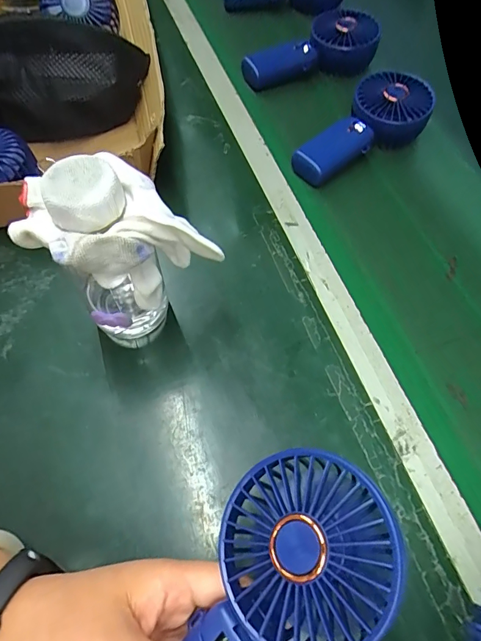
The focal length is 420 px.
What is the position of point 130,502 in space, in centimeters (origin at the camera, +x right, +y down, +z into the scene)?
(-7.6, 12.7, 29.2)

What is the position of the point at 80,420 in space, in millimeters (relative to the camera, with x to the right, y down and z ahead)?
(-121, 76, 319)

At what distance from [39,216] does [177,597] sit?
224 mm

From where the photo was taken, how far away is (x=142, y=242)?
0.815ft

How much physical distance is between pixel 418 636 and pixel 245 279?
282 millimetres

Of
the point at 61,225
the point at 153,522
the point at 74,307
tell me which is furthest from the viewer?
the point at 74,307

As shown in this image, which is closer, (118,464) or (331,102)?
(118,464)

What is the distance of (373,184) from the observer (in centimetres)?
46.7

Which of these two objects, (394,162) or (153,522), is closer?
(153,522)

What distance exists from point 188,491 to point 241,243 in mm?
221

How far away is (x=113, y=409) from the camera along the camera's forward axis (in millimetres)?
329

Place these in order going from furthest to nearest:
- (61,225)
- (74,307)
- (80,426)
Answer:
(74,307)
(80,426)
(61,225)

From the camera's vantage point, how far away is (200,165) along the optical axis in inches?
17.66

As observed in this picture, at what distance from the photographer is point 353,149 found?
0.46 meters

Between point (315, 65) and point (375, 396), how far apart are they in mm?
440

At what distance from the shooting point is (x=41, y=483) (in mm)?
295

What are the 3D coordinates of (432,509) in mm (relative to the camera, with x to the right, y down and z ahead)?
(135, 133, 294)

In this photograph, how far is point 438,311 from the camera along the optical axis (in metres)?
0.39

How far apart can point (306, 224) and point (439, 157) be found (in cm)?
20.5

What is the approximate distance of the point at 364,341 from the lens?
0.36m

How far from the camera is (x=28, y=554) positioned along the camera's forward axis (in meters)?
0.23

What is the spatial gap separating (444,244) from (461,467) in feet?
0.74

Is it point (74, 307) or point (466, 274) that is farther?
point (466, 274)
